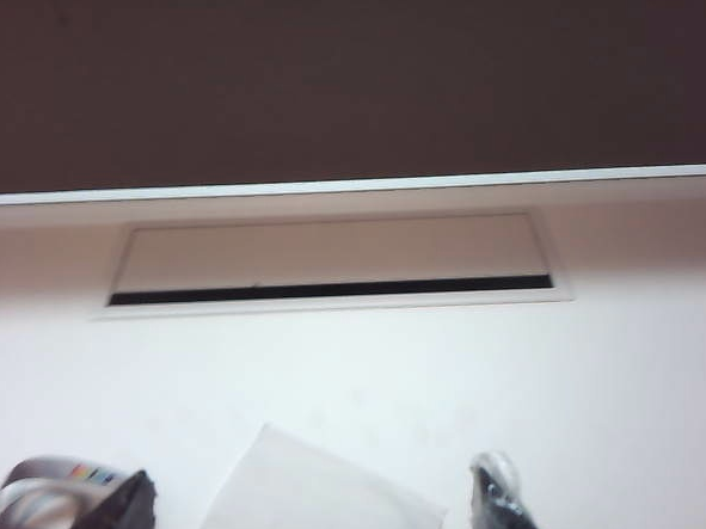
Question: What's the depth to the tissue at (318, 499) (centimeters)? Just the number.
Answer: 34.3

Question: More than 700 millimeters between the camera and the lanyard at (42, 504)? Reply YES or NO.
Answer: NO.

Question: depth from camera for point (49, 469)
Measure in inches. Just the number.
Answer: 13.5

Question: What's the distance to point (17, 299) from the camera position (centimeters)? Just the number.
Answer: 46.7

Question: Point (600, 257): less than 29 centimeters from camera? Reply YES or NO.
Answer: NO.

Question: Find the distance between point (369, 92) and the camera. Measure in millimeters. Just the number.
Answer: 454

